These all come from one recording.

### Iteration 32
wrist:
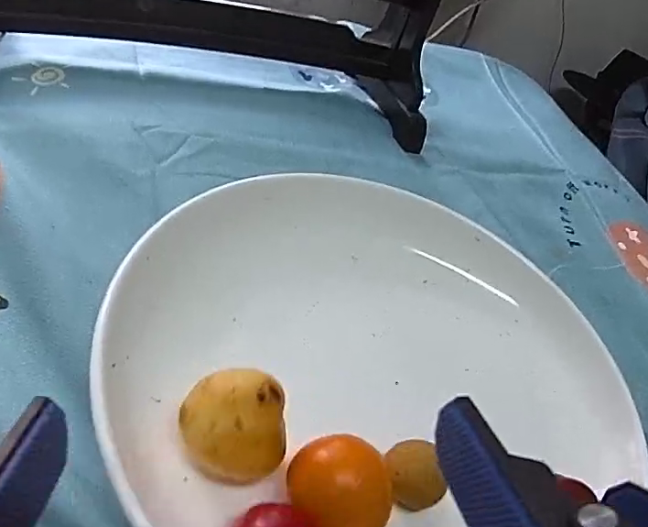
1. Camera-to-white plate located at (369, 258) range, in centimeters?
30.6 cm

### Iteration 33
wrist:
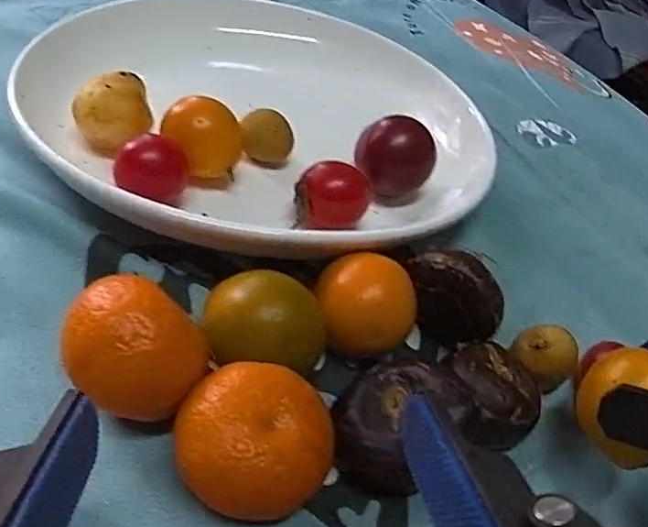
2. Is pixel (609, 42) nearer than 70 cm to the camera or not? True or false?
False
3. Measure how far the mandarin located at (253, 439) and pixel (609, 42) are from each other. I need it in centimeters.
117.2 cm
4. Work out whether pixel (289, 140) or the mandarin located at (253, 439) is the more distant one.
Pixel (289, 140)
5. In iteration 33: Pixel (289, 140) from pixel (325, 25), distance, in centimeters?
15.6 cm
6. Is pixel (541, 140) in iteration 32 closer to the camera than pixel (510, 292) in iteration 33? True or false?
False
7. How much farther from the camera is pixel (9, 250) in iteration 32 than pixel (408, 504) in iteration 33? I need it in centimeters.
6.6 cm
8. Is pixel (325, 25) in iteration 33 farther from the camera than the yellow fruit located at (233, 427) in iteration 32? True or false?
True
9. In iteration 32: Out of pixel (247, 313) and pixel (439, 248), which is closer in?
Pixel (247, 313)
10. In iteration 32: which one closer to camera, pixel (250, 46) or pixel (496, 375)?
Pixel (496, 375)
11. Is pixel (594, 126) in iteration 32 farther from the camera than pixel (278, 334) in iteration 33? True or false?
True
